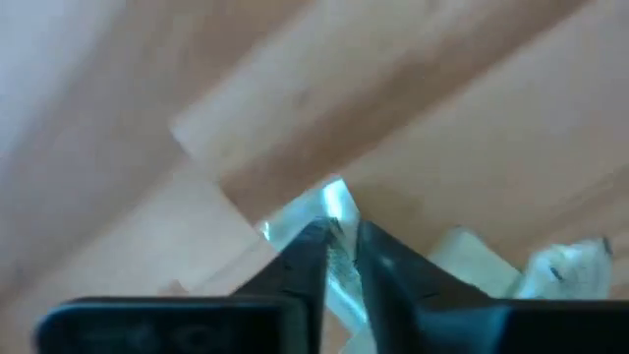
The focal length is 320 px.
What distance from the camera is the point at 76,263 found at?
117 millimetres

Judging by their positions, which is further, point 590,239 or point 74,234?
point 74,234

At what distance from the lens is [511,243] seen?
0.300 feet

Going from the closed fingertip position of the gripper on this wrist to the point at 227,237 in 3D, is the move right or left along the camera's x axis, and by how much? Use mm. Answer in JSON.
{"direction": "left", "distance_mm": 40}

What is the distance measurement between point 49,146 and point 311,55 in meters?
0.091

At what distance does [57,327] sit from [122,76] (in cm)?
8.0

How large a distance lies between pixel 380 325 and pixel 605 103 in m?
0.080

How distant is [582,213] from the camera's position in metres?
0.087

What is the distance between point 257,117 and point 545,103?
78 millimetres

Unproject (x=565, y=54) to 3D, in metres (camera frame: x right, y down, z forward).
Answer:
(0.062, -0.031, 0.078)

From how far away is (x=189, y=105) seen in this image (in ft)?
0.308

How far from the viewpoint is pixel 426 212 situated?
0.095 metres

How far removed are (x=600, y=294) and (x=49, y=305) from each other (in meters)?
0.193

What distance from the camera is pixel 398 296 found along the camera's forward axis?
6.6 cm

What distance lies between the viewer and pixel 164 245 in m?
0.110

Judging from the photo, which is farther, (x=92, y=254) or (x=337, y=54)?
(x=92, y=254)

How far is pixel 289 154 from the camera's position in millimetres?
95

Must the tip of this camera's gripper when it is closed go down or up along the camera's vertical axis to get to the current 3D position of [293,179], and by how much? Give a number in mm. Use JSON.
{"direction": "up", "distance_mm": 19}

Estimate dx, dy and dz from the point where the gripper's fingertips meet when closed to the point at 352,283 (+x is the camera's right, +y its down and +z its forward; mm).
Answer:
(2, 15, -6)

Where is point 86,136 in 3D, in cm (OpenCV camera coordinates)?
(-7.3, -1.4, 10.1)

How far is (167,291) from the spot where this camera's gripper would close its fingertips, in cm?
6.9

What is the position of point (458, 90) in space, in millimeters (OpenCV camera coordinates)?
(38, -24, 84)

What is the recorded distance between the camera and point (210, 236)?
0.350 feet

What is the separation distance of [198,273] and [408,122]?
8.7 centimetres

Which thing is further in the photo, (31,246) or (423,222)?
(31,246)
